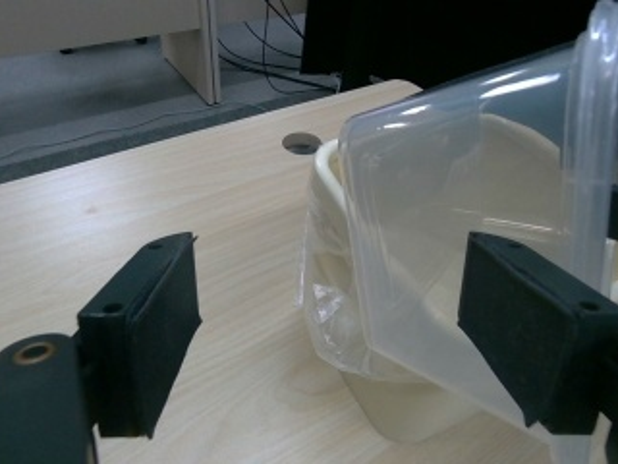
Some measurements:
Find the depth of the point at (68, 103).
1856 millimetres
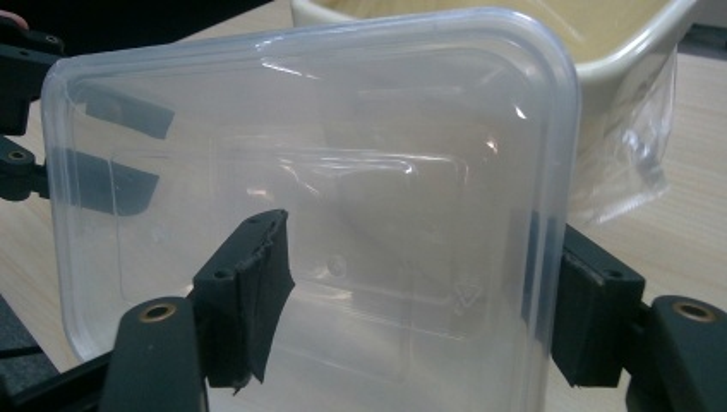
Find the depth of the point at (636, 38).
128 millimetres
